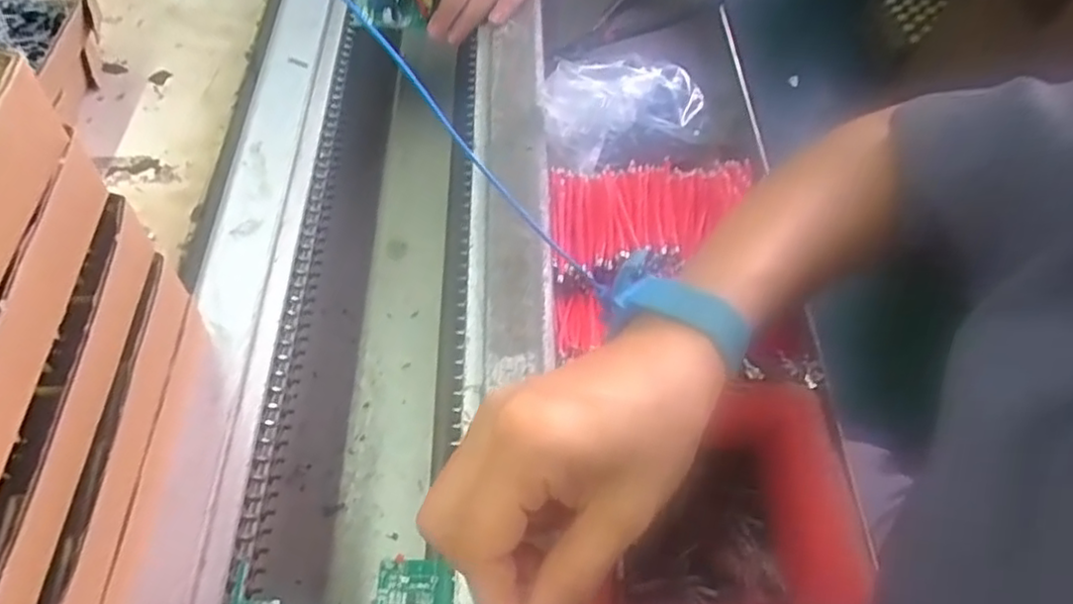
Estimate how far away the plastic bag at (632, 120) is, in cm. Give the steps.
Opposite edges: (542, 109), (704, 109)
Actual span ~ 12.1 cm
Span in the image = 704 - 542 = 162 px
Focal length ~ 670 px
Distance = focal length * actual span / span in the image = 670 * 12.1 / 162 = 50.0 cm
